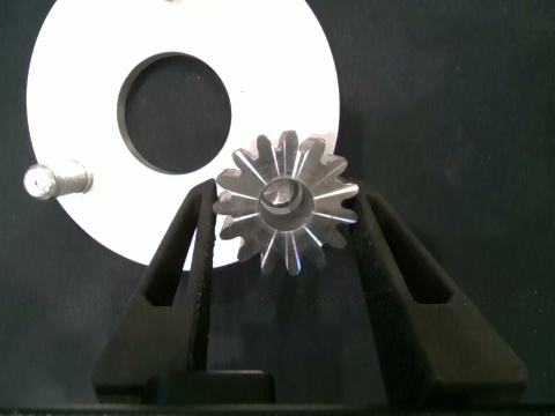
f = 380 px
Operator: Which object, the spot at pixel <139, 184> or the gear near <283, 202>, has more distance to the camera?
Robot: Looks like the spot at pixel <139, 184>.
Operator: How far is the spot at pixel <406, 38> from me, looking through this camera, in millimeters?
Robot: The depth is 152 millimeters.
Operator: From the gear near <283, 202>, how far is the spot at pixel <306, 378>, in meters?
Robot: That's roughly 0.111 meters.
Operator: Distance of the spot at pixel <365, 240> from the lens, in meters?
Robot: The spot at pixel <365, 240> sits about 0.101 meters away.
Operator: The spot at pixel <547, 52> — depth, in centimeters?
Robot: Approximately 15.0 centimeters.
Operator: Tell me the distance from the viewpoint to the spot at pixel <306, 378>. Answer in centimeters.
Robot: 18.2 centimeters, roughly.
